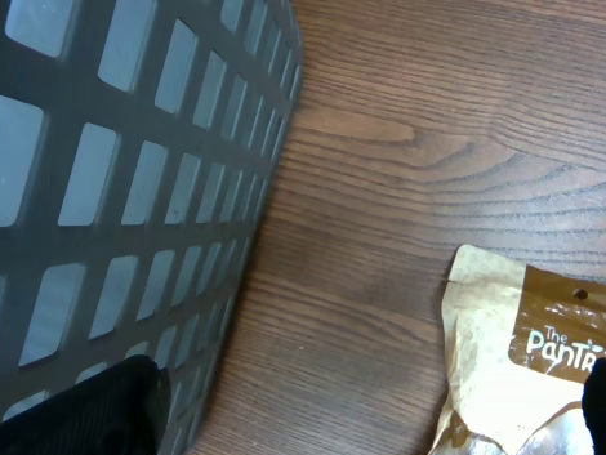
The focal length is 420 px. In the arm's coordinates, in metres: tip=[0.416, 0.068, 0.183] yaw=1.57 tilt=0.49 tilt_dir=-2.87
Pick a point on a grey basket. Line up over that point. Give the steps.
Grey basket: pixel (124, 97)
Where the gripper would land: (400, 289)
Offset right in the image ~ -0.066 m
Offset up in the image ~ 0.070 m
Image right, in the arm's axes = (cos(yaw), sin(yaw)) = (cos(1.57), sin(1.57)) = (0.001, 1.000)
Image up, in the arm's axes = (-sin(yaw), cos(yaw)) = (-1.000, 0.001)
Move = offset right * image right + offset up * image up = -0.066 * (0.001, 1.000) + 0.070 * (-1.000, 0.001) = (-0.070, -0.066) m
New position = tip + move = (0.416, 0.068) + (-0.070, -0.066) = (0.346, 0.002) m
Distance to move = sqrt((-0.070)**2 + (-0.066)**2) = 0.096 m
Lined up before moving (within 0.02 m)? 0.096 >= 0.02, so no
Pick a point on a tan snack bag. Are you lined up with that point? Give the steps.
Tan snack bag: pixel (534, 321)
Where the gripper would land: (400, 289)
Offset right in the image ~ 0.079 m
Offset up in the image ~ -0.013 m
Image right, in the arm's axes = (cos(yaw), sin(yaw)) = (cos(1.57), sin(1.57)) = (0.001, 1.000)
Image up, in the arm's axes = (-sin(yaw), cos(yaw)) = (-1.000, 0.001)
Move = offset right * image right + offset up * image up = 0.079 * (0.001, 1.000) + (-0.013) * (-1.000, 0.001) = (0.013, 0.079) m
New position = tip + move = (0.416, 0.068) + (0.013, 0.079) = (0.429, 0.147) m
Distance to move = sqrt(0.013**2 + 0.079**2) = 0.080 m
Lined up (within 0.02 m)? 0.080 >= 0.02, so no
